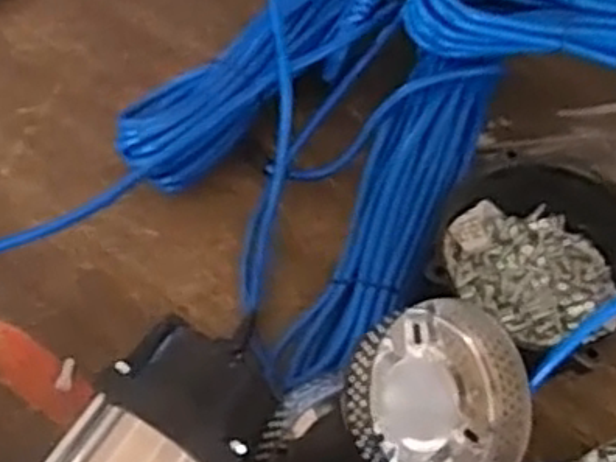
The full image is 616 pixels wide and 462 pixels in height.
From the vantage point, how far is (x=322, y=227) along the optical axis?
65.3 centimetres

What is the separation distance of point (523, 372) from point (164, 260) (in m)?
0.24

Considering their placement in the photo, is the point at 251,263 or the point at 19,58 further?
the point at 19,58

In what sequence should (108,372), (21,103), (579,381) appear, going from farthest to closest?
(21,103) → (579,381) → (108,372)

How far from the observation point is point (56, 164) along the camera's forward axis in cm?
65.9

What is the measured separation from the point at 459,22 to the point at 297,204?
153 mm

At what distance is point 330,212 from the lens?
66.1 centimetres

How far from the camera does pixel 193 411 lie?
50.2cm

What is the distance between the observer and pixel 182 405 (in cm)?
50.4

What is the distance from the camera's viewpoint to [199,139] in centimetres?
62.3

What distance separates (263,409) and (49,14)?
0.36 metres

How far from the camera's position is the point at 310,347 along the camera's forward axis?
587mm

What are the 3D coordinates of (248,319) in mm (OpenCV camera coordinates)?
(-38, 57, 612)

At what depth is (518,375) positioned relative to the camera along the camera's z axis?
534mm

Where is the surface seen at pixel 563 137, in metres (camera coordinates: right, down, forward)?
(0.174, -0.063, 0.679)

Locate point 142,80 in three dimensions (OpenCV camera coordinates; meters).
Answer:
(-0.120, -0.108, 0.700)

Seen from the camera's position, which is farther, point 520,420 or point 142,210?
point 142,210

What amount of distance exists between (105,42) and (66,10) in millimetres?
40

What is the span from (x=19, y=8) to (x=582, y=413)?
48.2cm

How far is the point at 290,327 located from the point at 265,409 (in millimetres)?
90

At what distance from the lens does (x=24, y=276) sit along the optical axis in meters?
0.62

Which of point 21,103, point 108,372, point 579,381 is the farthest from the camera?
point 21,103

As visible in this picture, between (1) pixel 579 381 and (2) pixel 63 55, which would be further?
(2) pixel 63 55
